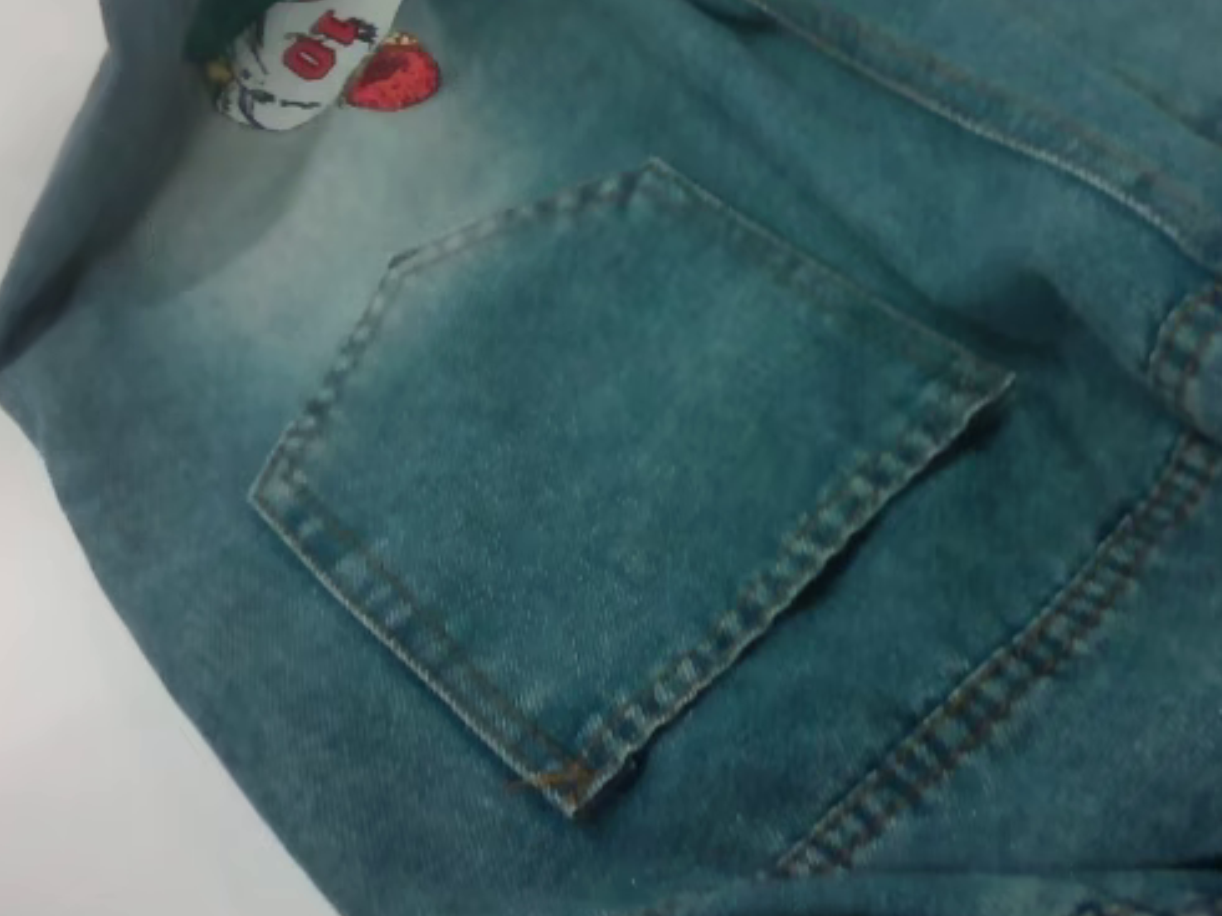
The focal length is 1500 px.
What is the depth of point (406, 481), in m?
0.312
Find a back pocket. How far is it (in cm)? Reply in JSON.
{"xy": [606, 421], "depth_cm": 30.9}
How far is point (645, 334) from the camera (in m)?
0.319
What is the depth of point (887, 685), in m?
0.258
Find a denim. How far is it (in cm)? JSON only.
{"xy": [817, 514], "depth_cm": 28.2}
